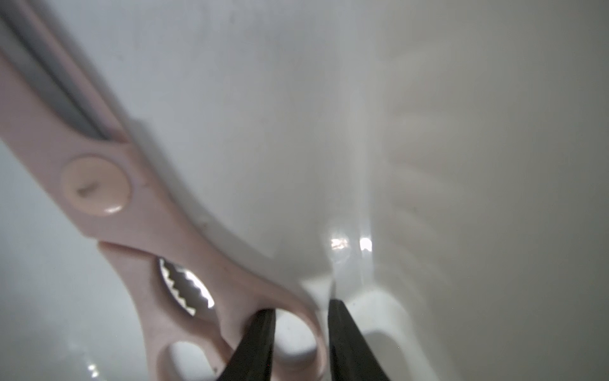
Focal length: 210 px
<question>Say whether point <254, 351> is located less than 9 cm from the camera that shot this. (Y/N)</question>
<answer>Y</answer>
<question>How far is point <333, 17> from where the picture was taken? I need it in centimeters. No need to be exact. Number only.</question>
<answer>6</answer>
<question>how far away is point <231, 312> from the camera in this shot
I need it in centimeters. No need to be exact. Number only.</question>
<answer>9</answer>
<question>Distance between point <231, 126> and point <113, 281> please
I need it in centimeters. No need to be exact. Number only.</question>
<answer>7</answer>
